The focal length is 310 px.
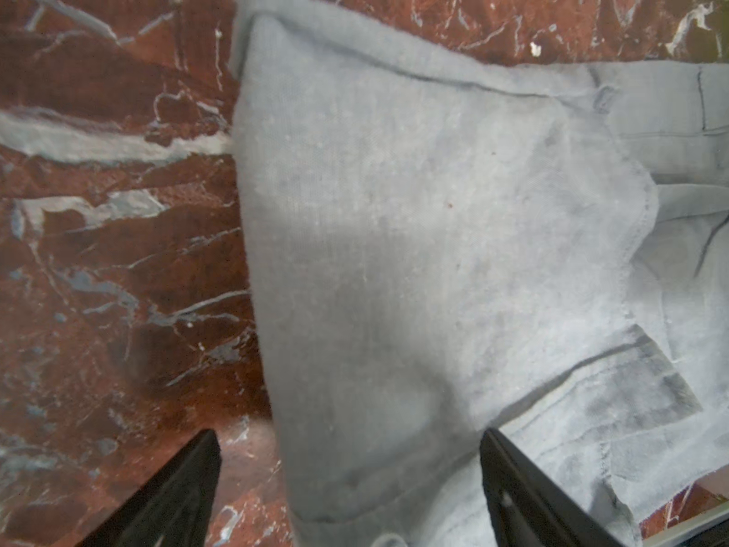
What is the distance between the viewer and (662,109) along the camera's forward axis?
0.16 meters

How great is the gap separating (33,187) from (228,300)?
0.06 meters

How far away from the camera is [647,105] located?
0.518ft

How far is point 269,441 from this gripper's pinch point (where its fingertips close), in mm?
41

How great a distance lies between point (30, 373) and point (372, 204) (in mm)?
111

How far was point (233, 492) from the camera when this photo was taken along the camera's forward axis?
11.5cm

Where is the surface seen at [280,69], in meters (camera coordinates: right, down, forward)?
(-0.021, -0.048, 0.076)

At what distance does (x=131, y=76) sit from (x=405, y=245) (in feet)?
0.30

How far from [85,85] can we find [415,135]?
93 mm

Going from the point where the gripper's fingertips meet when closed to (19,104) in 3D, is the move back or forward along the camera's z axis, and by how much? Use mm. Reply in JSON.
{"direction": "back", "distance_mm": 18}

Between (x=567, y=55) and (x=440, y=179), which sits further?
(x=567, y=55)

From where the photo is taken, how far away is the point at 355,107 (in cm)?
8.4

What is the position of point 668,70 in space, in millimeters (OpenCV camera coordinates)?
(155, -97, 165)

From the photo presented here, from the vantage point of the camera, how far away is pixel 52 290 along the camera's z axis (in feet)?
0.28

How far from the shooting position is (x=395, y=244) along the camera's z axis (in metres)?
0.10

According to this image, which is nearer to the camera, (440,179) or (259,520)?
(440,179)

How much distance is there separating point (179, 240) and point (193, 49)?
0.05m

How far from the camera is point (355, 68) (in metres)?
0.08

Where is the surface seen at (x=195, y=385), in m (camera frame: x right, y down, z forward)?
(-0.059, 0.036, 0.104)

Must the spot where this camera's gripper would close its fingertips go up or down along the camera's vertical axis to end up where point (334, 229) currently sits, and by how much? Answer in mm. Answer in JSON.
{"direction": "up", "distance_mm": 62}

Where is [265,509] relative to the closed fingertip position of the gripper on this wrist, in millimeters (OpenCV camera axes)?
(-35, 38, 27)

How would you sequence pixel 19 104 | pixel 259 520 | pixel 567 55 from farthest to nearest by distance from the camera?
pixel 567 55
pixel 259 520
pixel 19 104

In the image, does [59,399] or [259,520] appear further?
[259,520]

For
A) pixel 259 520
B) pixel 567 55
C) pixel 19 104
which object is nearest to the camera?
pixel 19 104

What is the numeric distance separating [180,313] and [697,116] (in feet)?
0.88

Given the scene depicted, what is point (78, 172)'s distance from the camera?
0.271 feet

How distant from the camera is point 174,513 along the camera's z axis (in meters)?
0.07
